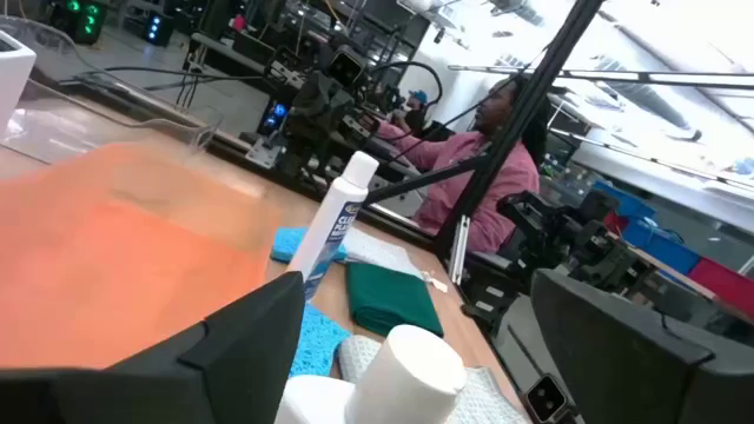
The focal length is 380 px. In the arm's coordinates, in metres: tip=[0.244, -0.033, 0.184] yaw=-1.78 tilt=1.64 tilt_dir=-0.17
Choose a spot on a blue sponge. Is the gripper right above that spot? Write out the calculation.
Blue sponge: at (289, 236)
Going straight down, the gripper lands at: (377, 345)
Error right in the image ≈ -0.070 m
Error up in the image ≈ 0.406 m
Image right, in the arm's axes = (cos(yaw), sin(yaw)) = (cos(-1.78), sin(-1.78)) = (-0.208, -0.978)
Image up, in the arm's axes = (-sin(yaw), cos(yaw)) = (0.978, -0.208)
Move = error right · image right + error up · image up = -0.070 · (-0.208, -0.978) + 0.406 · (0.978, -0.208) = (0.412, -0.016) m
Target = tip + move = (0.244, -0.033) + (0.412, -0.016) = (0.656, -0.049) m
Distance to move = √(0.412² + (-0.016)²) = 0.412 m
Lined up (within 0.02 m)? 0.412 ≥ 0.02, so no
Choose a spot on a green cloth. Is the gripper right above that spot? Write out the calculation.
Green cloth: at (389, 295)
Going straight down, the gripper lands at: (377, 345)
Error right in the image ≈ 0.080 m
Error up in the image ≈ 0.342 m
Image right, in the arm's axes = (cos(yaw), sin(yaw)) = (cos(-1.78), sin(-1.78)) = (-0.208, -0.978)
Image up, in the arm's axes = (-sin(yaw), cos(yaw)) = (0.978, -0.208)
Move = error right · image right + error up · image up = 0.080 · (-0.208, -0.978) + 0.342 · (0.978, -0.208) = (0.318, -0.149) m
Target = tip + move = (0.244, -0.033) + (0.318, -0.149) = (0.562, -0.182) m
Distance to move = √(0.318² + (-0.149)²) = 0.351 m
Lined up (within 0.02 m)? 0.351 ≥ 0.02, so no
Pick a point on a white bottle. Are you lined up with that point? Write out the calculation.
White bottle: at (338, 207)
Going straight down, the gripper lands at: (377, 345)
Error right in the image ≈ -0.028 m
Error up in the image ≈ 0.248 m
Image right, in the arm's axes = (cos(yaw), sin(yaw)) = (cos(-1.78), sin(-1.78)) = (-0.208, -0.978)
Image up, in the arm's axes = (-sin(yaw), cos(yaw)) = (0.978, -0.208)
Move = error right · image right + error up · image up = -0.028 · (-0.208, -0.978) + 0.248 · (0.978, -0.208) = (0.248, -0.024) m
Target = tip + move = (0.244, -0.033) + (0.248, -0.024) = (0.492, -0.057) m
Distance to move = √(0.248² + (-0.024)²) = 0.249 m
Lined up (within 0.02 m)? 0.249 ≥ 0.02, so no
